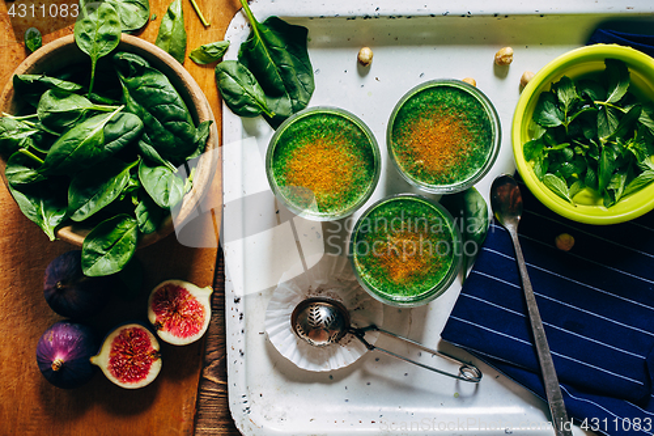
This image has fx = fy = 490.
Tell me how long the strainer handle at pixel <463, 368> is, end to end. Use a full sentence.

In real life, the strainer handle at pixel <463, 368> is about 4.1 inches long.

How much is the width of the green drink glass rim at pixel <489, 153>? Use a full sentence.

A grasp on the green drink glass rim at pixel <489, 153> requires a jaw opening of about 3.2 inches.

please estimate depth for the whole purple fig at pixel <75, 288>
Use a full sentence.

The depth of the whole purple fig at pixel <75, 288> is 13.8 inches.

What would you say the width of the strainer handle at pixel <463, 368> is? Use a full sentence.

Side to side, the width of the strainer handle at pixel <463, 368> is about 0.6 inches.

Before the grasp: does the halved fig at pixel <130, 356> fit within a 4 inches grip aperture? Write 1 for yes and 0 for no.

1

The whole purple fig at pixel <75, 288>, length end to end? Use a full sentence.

The overall length of the whole purple fig at pixel <75, 288> works out to 2.0 inches.

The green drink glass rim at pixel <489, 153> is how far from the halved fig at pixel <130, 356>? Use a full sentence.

The 3D distance between the halved fig at pixel <130, 356> and the green drink glass rim at pixel <489, 153> comes to 11.9 inches.

